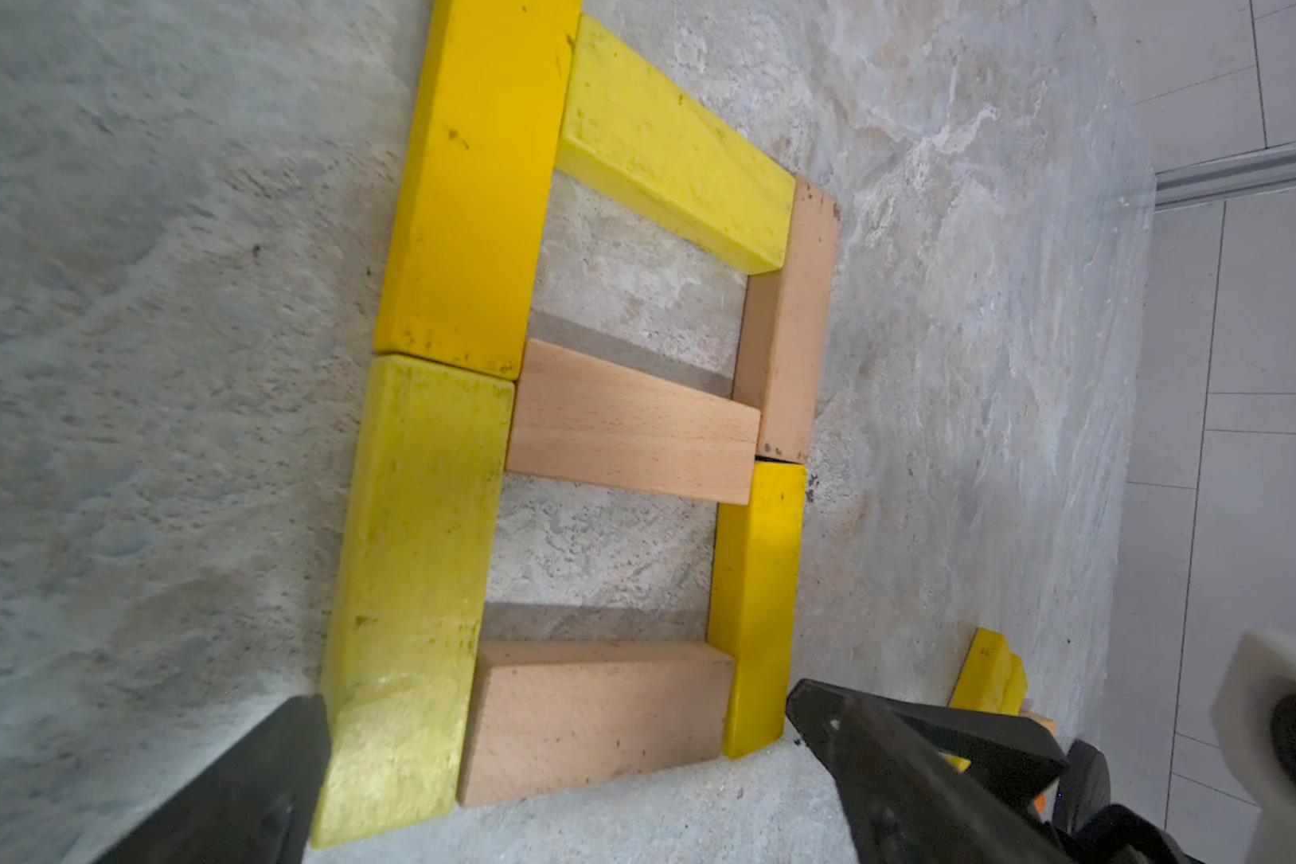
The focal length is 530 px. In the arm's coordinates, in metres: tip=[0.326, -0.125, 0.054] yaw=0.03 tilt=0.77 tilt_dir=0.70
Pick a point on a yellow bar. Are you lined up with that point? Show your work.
Yellow bar: pixel (402, 643)
Spot straight below the gripper: (495, 645)
Gap right in the picture ≈ -0.022 m
Gap up in the picture ≈ 0.007 m
Picture right, in the arm's axes = (cos(yaw), sin(yaw)) = (cos(0.03), sin(0.03)) = (1.000, 0.030)
Picture up, in the arm's axes = (-sin(yaw), cos(yaw)) = (-0.030, 1.000)
Move = gap right × picture right + gap up × picture up = -0.022 × (1.000, 0.030) + 0.007 × (-0.030, 1.000) = (-0.022, 0.006) m
Goal = tip + move = (0.326, -0.125) + (-0.022, 0.006) = (0.304, -0.119) m
Length of the move = √((-0.022)² + 0.006²) = 0.023 m
Lined up (within 0.02 m)? 0.023 ≥ 0.02, so no
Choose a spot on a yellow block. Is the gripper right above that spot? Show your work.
Yellow block: pixel (646, 145)
Spot straight below the gripper: (495, 645)
Gap right in the picture ≈ 0.039 m
Gap up in the picture ≈ 0.112 m
Picture right, in the arm's axes = (cos(yaw), sin(yaw)) = (cos(0.03), sin(0.03)) = (1.000, 0.030)
Picture up, in the arm's axes = (-sin(yaw), cos(yaw)) = (-0.030, 1.000)
Move = gap right × picture right + gap up × picture up = 0.039 × (1.000, 0.030) + 0.112 × (-0.030, 1.000) = (0.036, 0.113) m
Goal = tip + move = (0.326, -0.125) + (0.036, 0.113) = (0.362, -0.012) m
Length of the move = √(0.036² + 0.113²) = 0.119 m
Lined up (within 0.02 m)? 0.119 ≥ 0.02, so no
